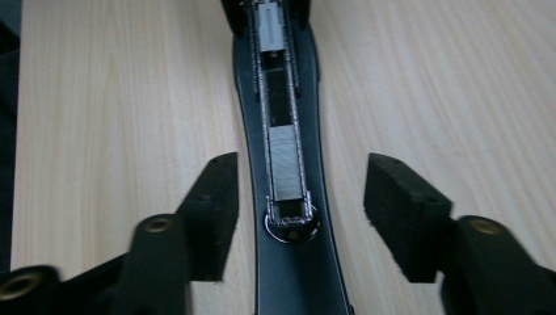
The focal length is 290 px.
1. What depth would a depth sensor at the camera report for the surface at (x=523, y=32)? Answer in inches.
6.9 inches
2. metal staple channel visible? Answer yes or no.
yes
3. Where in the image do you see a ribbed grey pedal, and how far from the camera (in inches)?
not in this picture
